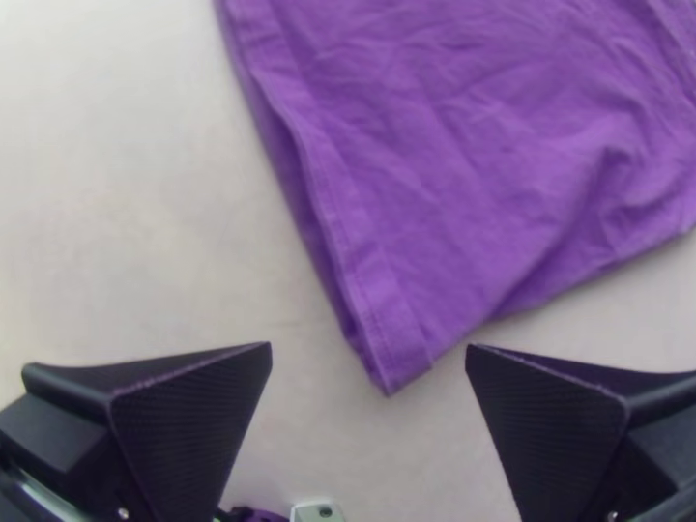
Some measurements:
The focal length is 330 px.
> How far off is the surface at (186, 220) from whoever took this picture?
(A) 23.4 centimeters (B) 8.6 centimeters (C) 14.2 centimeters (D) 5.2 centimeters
(C) 14.2 centimeters
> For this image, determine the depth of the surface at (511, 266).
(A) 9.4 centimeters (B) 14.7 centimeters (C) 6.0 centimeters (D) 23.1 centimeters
(B) 14.7 centimeters
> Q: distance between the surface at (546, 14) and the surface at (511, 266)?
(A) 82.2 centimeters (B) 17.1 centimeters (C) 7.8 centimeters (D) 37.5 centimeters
(B) 17.1 centimeters
